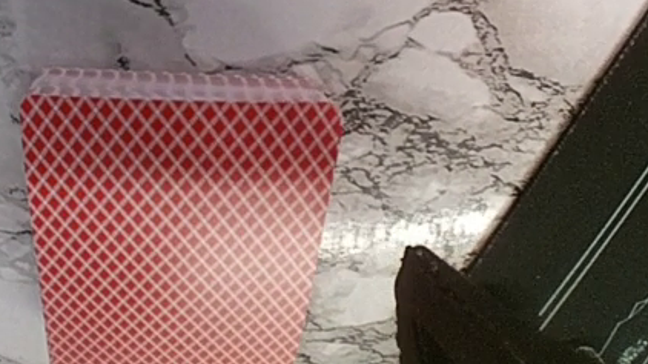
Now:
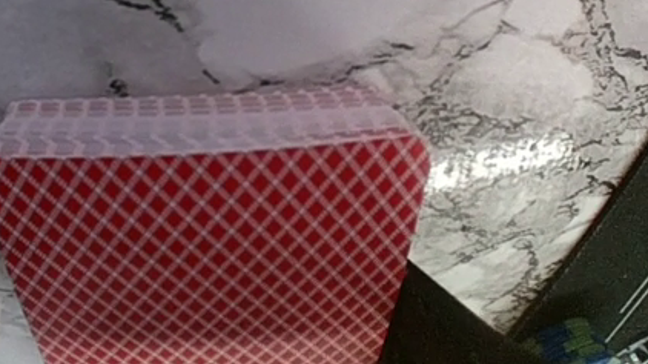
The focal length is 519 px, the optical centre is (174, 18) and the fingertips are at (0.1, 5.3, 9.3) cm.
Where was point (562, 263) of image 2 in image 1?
[476, 255]
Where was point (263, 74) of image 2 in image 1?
[227, 61]
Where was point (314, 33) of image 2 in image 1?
[265, 34]
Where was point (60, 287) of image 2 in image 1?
[66, 207]
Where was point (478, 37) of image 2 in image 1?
[389, 48]
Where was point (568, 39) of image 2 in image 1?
[466, 57]
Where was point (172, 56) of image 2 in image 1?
[164, 42]
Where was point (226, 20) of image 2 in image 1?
[204, 20]
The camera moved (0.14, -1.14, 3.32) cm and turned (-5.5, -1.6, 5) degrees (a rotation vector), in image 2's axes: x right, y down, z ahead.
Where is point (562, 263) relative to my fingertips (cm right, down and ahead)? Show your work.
In image 1: (476, 255)
Lens distortion: too large to triangulate
Depth ~ 9.4 cm
Right of the camera ~ 9.7 cm
Down from the camera ~ 6.1 cm
Offset = (right, down, depth) - fingertips = (9.7, 6.1, 9.4) - (0.1, 5.3, 9.3) = (9.6, 0.8, 0.1) cm
Would closing now pinch that exact spot? no
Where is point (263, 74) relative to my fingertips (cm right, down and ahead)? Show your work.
In image 1: (227, 61)
Lens distortion: small
Corrected for the turn = (227, 61) rotated by (5.5, 1.6, -5) degrees = (243, 6)
Shift in y = 6 - 74 = -68 px
Pixels from centre = 6 - 18 = -12 px
Depth = (focal length * move down - pixels from centre * move ahead) / shift = (519 * (-1.14) - (-12) * 3.32) / (-68) = (-591.66 - (-39.84)) / (-68) = -551.82 / (-68) = 8.1 cm
Right of the camera = (x - centre x) * depth / focal length = (263 - 174) * 8.1 / 519 = 1.4 cm
Down from the camera = (y - centre y) * depth / focal length = (74 - 18) * 8.1 / 519 = 0.9 cm
Offset = (right, down, depth) - fingertips = (1.4, 0.9, 8.1) - (0.1, 5.3, 9.3) = (1.3, -4.4, -1.2) cm
Would closing now pinch that exact spot? no
